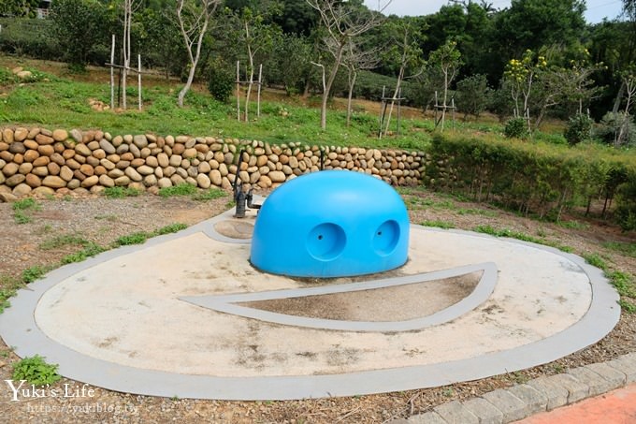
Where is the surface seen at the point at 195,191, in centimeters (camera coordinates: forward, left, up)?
(1016, 266, 45)

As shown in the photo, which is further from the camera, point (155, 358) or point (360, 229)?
point (360, 229)

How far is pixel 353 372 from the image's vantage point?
146 inches

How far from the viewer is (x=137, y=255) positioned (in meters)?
6.25

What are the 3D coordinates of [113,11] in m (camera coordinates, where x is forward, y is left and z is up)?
(17.48, 7.61, 7.45)

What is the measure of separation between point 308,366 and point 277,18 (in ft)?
126

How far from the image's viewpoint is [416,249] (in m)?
7.09

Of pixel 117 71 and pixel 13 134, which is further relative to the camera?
pixel 117 71

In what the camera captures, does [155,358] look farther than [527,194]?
No

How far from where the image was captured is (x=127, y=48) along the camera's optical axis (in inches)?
638

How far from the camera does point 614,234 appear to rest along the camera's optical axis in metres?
9.43

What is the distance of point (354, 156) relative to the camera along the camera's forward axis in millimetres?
12836

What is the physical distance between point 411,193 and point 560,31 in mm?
29111

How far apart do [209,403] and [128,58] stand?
49.1ft

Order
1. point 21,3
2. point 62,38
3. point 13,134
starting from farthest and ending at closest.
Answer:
point 21,3, point 62,38, point 13,134

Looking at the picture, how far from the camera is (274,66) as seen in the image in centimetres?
2236

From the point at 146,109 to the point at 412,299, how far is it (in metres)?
11.9

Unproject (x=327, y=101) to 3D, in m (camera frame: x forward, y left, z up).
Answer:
(22.97, -0.48, 5.40)

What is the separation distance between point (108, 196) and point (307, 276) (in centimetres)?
550

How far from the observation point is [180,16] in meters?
15.7

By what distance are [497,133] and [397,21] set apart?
662 centimetres

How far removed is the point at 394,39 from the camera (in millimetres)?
21250

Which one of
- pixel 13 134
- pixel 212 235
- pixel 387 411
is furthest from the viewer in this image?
pixel 13 134
